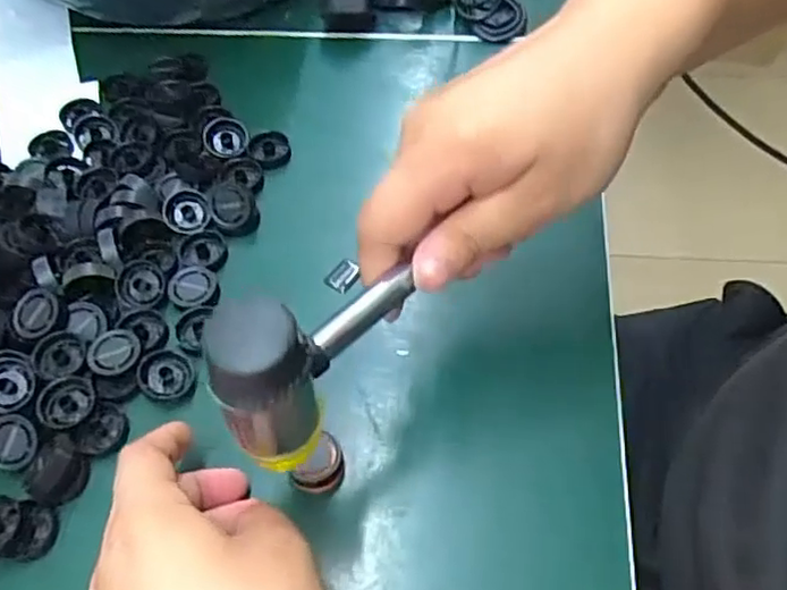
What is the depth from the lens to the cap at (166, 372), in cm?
35.2
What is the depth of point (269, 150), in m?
0.436
